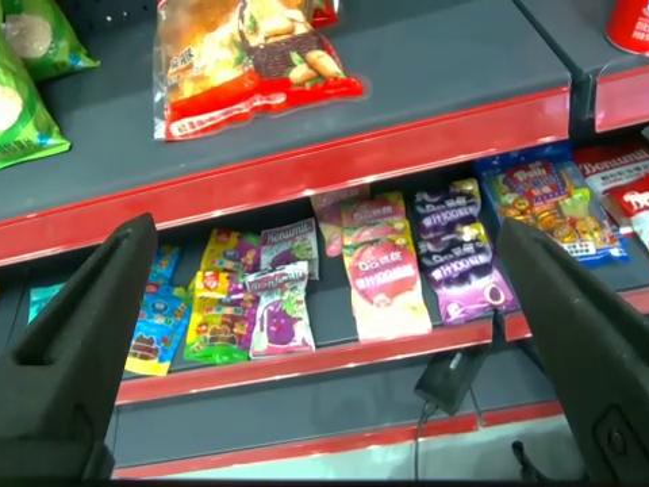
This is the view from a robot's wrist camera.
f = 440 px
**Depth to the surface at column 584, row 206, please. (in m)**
0.720 m

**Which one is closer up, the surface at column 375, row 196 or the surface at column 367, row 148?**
the surface at column 367, row 148

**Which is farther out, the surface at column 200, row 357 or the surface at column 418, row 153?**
the surface at column 200, row 357

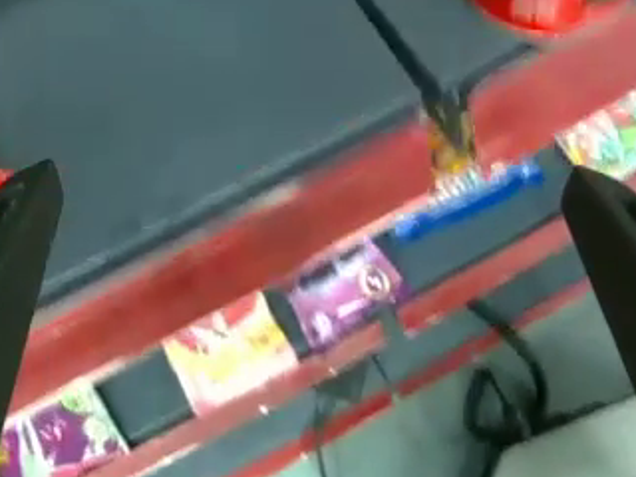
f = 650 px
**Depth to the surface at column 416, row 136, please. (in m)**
0.252 m

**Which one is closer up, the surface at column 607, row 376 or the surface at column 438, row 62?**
the surface at column 438, row 62

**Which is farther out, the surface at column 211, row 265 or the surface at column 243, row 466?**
the surface at column 243, row 466

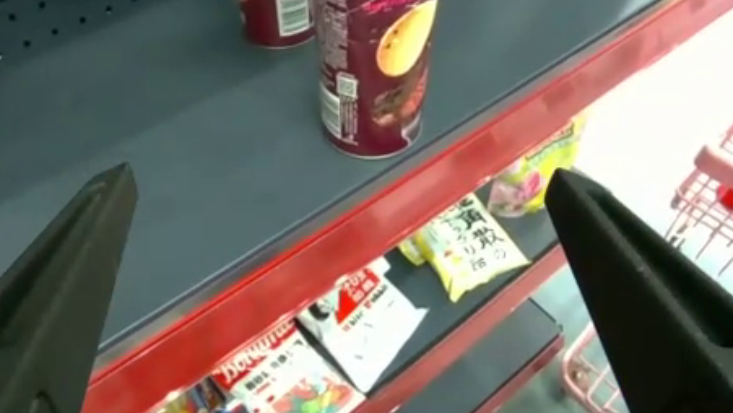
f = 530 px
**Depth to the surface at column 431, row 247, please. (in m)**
0.772 m

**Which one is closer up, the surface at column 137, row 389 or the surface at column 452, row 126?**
the surface at column 137, row 389

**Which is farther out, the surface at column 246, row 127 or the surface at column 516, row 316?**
the surface at column 516, row 316

